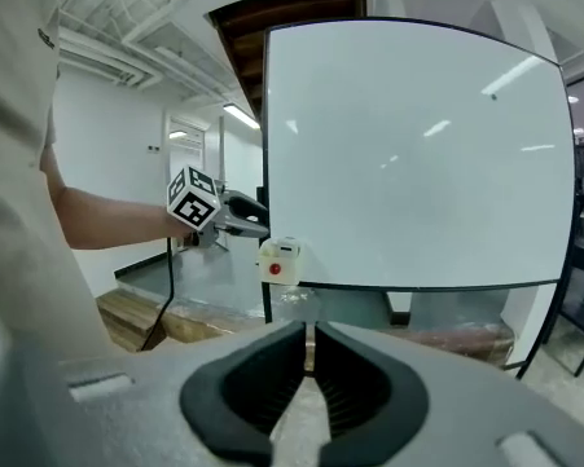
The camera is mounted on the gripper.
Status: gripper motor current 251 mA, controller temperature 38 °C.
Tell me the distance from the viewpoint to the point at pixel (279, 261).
Approx. 530 mm.
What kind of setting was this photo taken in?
An indoor room with white walls
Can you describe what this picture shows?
A wide-angle view past dark gripper jaws shows a large blank whiteboard with a small pale box at its lower left corner, while a person on the left holds a grey device with a black-and-white patterned marker cube.
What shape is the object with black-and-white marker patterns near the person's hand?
It is shaped like a cube.
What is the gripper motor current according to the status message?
The gripper motor current is 251 mA.
